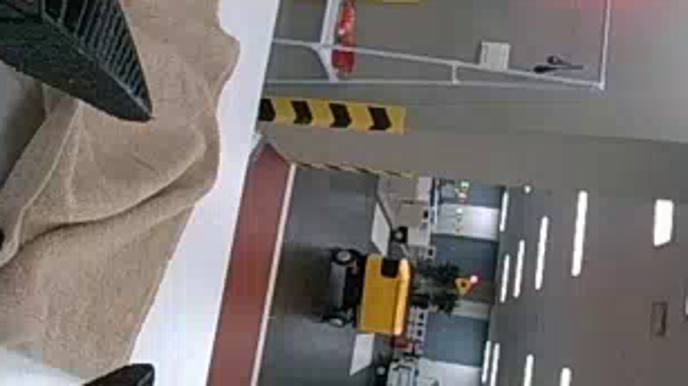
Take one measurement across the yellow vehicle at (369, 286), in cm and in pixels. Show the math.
Physical size ≈ 72.1 cm
Edges: (364, 330), (373, 254)
Size in pixels = √((373 − 364)² + (330 − 254)²) = 77 px
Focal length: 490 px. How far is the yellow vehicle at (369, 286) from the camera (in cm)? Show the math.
Distance = focal length × physical size / size in pixels = 490 × 72.1 / 77 = 458.8 cm
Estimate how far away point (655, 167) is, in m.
2.239
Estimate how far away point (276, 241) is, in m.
3.191
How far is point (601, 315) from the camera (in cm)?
510.3
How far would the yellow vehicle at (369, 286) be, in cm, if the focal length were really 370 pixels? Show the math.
Distance = focal length × physical size / size in pixels = 370 × 72.1 / 77 = 346.5 cm
